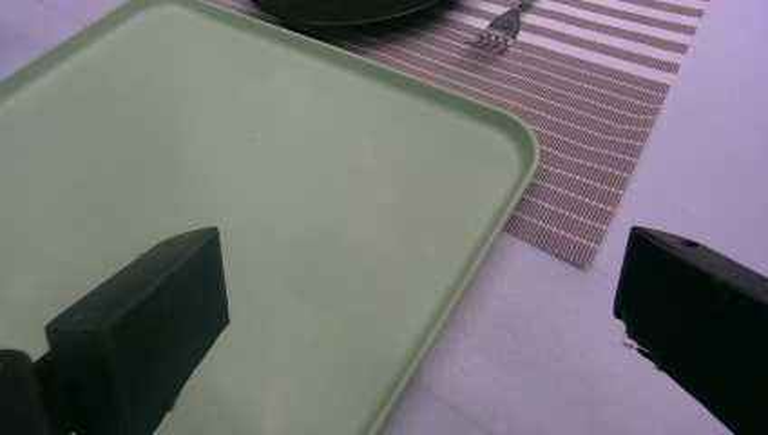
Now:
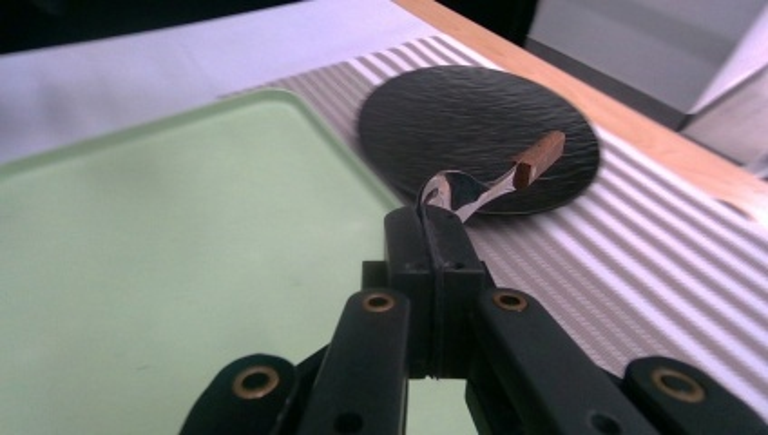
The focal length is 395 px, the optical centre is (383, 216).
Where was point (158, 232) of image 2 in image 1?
[95, 155]
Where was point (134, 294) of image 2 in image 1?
[101, 208]
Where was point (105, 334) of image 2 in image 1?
[90, 246]
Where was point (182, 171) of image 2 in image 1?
[90, 99]
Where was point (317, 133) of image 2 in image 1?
[212, 19]
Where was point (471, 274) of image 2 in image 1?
on the gripper
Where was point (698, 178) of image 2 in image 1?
out of view
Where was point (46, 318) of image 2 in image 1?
[22, 258]
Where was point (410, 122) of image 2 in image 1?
out of view
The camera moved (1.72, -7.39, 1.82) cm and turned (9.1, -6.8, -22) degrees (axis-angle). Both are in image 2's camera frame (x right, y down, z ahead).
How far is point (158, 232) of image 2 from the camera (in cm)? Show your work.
Match in image 1: (95, 155)
Lens distortion: small
Corrected for the turn = (95, 155) rotated by (-9.1, 6.8, 22) degrees = (195, 134)
Disparity in y = 134 - 232 = -98 px
Pixels from centre = 134 - 216 = -82 px
Depth = (focal length * move down - pixels from centre * move ahead) / disparity = (395 * (-7.39) - (-82) * 1.82) / (-98) = (-2919.05 - (-149.24)) / (-98) = -2769.81 / (-98) = 28.3 cm
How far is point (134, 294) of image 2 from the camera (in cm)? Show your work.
Match in image 1: (101, 208)
Lens distortion: small
Corrected for the turn = (101, 208) rotated by (-9.1, 6.8, 22) degrees = (178, 179)
Disparity in y = 179 - 294 = -115 px
Pixels from centre = 179 - 216 = -37 px
Depth = (focal length * move down - pixels from centre * move ahead) / disparity = (395 * (-7.39) - (-37) * 1.82) / (-115) = (-2919.05 - (-67.34)) / (-115) = -2851.71 / (-115) = 24.8 cm
